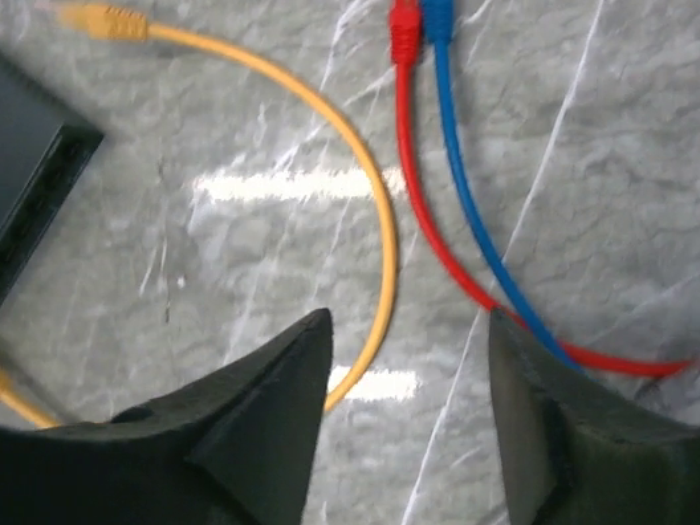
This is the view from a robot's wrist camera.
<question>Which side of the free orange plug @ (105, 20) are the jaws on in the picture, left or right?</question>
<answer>Right</answer>
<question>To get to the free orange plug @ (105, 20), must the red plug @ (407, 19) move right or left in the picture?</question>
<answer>Left</answer>
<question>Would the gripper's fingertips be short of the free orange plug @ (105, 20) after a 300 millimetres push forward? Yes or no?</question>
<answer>No</answer>
